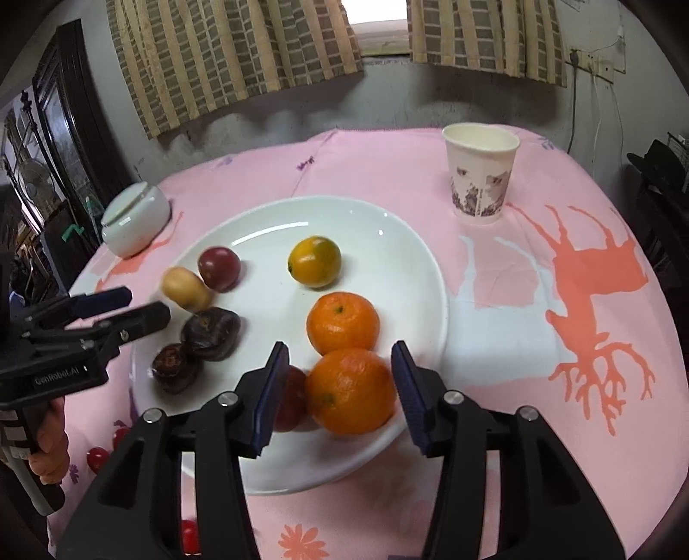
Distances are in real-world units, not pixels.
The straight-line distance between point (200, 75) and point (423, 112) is 32.1 inches.
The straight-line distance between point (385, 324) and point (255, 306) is 4.3 inches.
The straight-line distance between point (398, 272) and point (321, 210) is 4.0 inches.
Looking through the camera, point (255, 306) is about 8.4 inches away.
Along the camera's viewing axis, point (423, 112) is 27.7 inches out.
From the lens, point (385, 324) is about 7.0 inches away.
